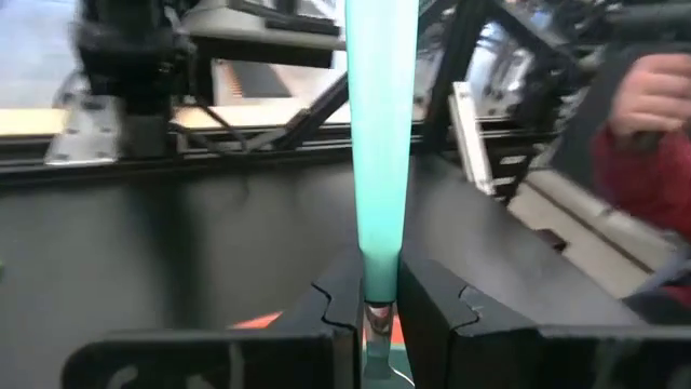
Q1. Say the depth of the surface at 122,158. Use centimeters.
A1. 34.9 cm

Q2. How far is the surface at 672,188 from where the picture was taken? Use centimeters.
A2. 51.4 cm

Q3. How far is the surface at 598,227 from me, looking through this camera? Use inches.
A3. 84.6 in

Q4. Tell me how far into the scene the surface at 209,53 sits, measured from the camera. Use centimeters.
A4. 71.9 cm

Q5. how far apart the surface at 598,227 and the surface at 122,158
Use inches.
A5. 100.1 in

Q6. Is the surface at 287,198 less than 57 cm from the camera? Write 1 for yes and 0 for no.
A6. 1

